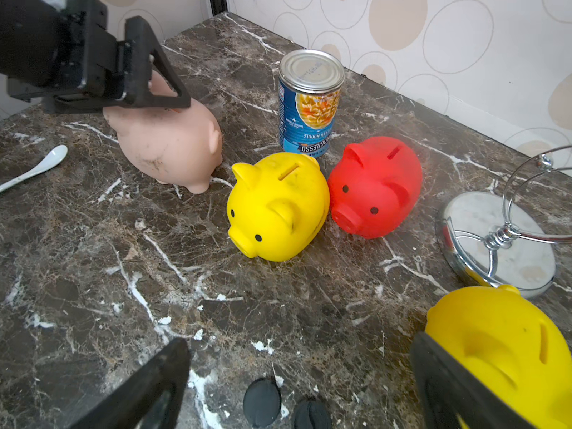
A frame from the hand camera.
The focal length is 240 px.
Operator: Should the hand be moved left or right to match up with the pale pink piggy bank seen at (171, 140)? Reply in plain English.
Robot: Left, that's it.
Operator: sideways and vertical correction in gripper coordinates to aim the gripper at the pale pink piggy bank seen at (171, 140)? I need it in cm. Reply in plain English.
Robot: The in-plane displacement from the gripper axis to the pale pink piggy bank seen at (171, 140) amounts to 14.4 centimeters to the left and 3.6 centimeters up.
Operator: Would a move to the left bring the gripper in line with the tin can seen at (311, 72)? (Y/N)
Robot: N
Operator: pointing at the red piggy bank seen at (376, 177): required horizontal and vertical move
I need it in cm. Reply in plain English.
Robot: That's 7.5 centimeters to the right and 0.9 centimeters up.
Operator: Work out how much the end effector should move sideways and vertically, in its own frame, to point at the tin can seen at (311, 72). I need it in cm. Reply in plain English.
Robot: The in-plane displacement from the gripper axis to the tin can seen at (311, 72) amounts to 1.3 centimeters to the right and 10.1 centimeters up.
